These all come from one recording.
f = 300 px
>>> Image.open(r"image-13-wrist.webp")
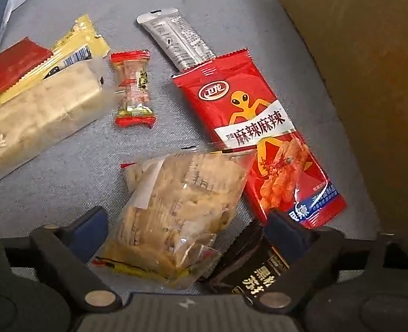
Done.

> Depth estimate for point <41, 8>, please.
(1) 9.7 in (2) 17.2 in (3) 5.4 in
1
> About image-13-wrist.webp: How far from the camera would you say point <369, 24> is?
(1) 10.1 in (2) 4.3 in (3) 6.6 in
3
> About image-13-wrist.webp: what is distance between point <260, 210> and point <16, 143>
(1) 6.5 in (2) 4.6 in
1
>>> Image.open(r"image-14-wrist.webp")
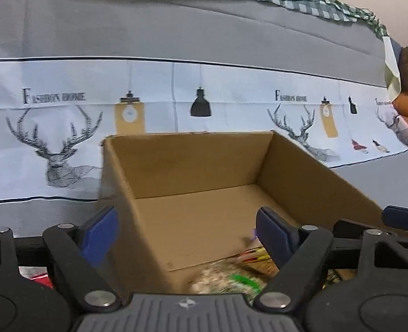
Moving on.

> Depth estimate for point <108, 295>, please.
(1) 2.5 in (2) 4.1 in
1
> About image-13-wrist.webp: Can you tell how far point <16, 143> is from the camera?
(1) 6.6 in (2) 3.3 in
1
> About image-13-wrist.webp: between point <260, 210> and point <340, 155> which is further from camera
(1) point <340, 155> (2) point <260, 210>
1
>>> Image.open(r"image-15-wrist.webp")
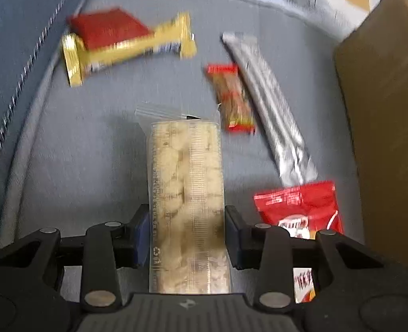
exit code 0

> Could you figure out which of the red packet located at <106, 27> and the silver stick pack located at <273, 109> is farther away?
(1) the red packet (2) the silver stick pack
2
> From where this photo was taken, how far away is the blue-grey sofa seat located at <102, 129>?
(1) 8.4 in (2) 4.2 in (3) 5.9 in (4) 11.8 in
1
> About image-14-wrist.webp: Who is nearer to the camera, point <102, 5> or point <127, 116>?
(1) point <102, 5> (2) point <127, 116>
1
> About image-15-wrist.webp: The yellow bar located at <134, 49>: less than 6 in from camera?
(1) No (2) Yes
1
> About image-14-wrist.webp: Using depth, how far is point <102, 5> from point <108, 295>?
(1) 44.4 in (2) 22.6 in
2
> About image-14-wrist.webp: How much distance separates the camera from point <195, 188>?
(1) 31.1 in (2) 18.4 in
2
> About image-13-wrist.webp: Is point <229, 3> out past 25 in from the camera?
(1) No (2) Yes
1
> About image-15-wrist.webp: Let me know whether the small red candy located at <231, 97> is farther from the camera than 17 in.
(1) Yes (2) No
2
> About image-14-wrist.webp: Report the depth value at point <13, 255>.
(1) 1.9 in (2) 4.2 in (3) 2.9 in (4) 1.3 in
3
